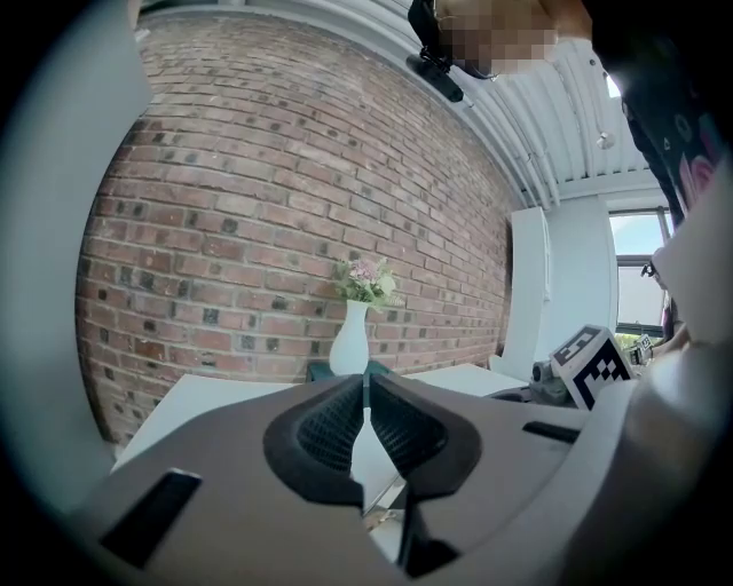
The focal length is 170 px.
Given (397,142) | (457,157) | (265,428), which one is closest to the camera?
(265,428)

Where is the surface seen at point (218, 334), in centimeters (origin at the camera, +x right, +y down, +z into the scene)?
(-39.6, 12.0, 36.8)

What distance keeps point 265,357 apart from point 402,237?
2.064 feet

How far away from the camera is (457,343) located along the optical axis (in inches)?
35.27

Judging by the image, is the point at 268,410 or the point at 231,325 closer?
the point at 268,410

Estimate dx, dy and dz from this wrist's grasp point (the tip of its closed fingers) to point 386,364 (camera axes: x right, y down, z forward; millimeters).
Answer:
(66, 239, 532)

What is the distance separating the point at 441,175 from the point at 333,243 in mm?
739

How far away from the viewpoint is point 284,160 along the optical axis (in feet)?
1.401

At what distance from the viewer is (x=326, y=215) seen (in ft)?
1.664

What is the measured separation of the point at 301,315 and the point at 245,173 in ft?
1.470

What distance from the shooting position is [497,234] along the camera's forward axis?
117.2 centimetres

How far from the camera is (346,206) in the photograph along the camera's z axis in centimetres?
53.7

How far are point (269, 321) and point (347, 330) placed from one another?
0.719ft

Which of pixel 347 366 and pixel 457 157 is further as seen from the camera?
pixel 457 157

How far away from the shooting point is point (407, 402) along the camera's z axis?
0.225ft

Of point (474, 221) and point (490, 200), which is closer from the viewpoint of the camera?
point (474, 221)

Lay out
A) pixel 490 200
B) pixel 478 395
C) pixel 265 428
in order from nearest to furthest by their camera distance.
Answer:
pixel 265 428 → pixel 478 395 → pixel 490 200

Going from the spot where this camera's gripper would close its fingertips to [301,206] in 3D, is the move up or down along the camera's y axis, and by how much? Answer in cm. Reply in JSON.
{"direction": "up", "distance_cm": 30.1}

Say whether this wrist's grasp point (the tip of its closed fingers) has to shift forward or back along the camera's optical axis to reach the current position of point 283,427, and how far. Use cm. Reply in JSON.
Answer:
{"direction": "back", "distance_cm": 6.3}

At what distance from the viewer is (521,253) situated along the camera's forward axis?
1155 mm

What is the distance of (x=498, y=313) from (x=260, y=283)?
1.597m

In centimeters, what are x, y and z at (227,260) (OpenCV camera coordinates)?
(-36.6, -7.7, 37.7)

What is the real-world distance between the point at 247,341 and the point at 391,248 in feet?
1.824

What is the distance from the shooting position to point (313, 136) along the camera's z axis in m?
0.460

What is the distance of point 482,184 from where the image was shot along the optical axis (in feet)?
3.465

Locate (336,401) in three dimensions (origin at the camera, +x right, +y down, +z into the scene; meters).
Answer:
(-0.015, 0.054, 0.074)

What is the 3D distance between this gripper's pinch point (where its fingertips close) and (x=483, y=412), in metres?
0.070
